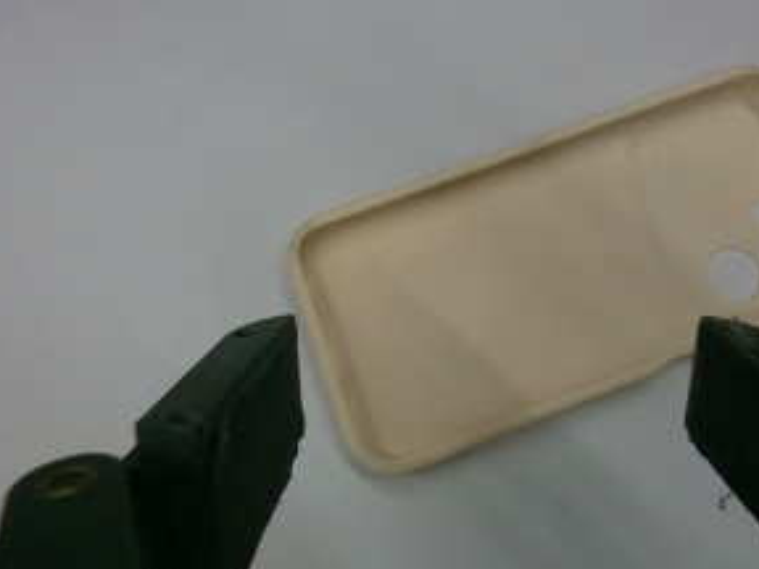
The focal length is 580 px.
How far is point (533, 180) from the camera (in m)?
0.186
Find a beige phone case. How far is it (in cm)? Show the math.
Pixel: (573, 288)
Edge pixels: (532, 142), (628, 382)
Size in pixels = sqrt((628 - 532)^2 + (382 - 142)^2) = 258 px
Real size ≈ 8.1 cm
Distance from the camera = focal length * real size / size in pixels = 580 * 8.1 / 258 = 18.2 cm
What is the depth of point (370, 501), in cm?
16.5
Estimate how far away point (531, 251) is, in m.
0.180
